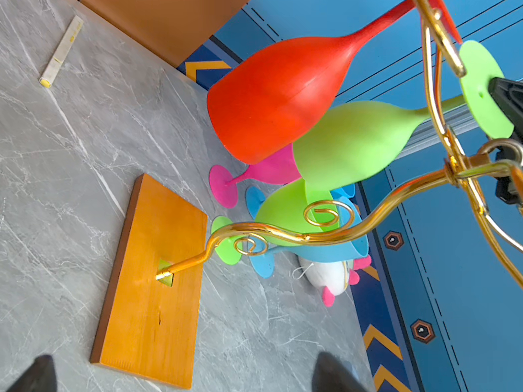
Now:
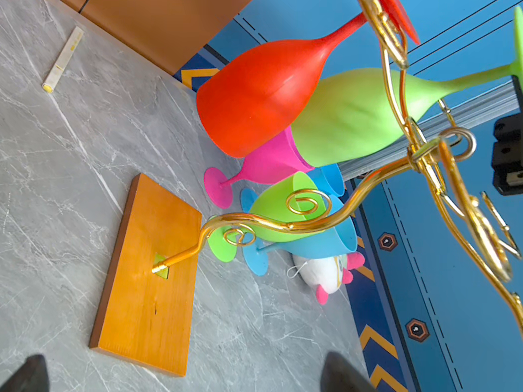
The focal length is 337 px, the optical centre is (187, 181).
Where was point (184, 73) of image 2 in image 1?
[188, 66]
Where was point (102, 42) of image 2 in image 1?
[103, 32]
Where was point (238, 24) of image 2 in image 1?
[247, 15]
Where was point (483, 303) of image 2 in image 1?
[491, 306]
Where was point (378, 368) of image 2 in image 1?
[381, 369]
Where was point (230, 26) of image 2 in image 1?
[238, 16]
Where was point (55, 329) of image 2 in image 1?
[55, 343]
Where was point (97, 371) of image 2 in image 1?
[99, 387]
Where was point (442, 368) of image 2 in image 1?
[448, 370]
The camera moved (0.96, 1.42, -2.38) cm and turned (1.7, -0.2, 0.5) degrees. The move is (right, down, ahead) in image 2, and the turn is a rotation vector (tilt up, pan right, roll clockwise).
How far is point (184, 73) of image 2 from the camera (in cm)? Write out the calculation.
Same point in image 1: (188, 66)
Lens distortion: small, but non-square pixels can throw off triangulation
Depth ≈ 67.8 cm
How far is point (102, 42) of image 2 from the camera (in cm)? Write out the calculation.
Same point in image 1: (103, 32)
Lens distortion: small, but non-square pixels can throw off triangulation
Depth ≈ 53.9 cm
